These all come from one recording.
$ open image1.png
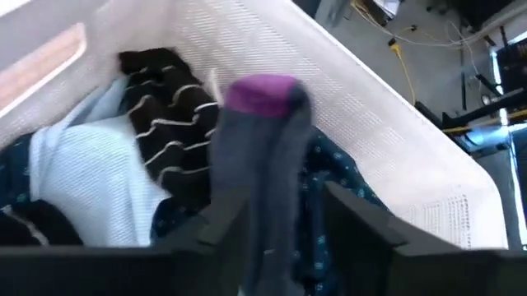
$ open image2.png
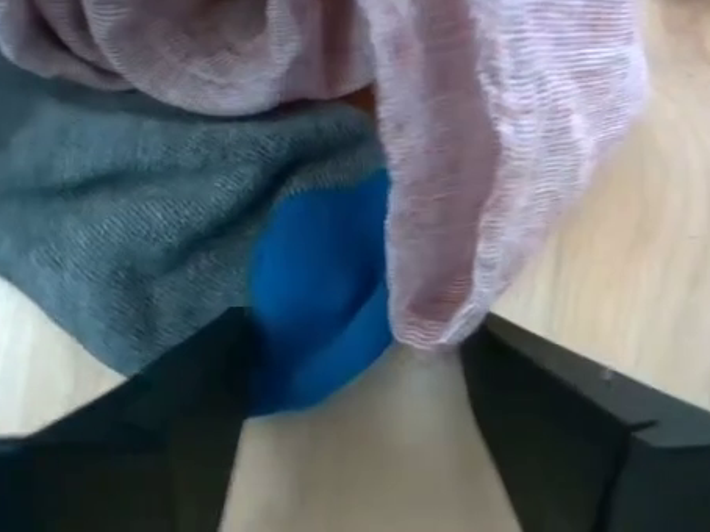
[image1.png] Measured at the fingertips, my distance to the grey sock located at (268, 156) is 0.041 m.
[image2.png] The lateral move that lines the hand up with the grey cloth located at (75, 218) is 0.059 m left.
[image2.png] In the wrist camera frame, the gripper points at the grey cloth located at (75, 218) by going up.
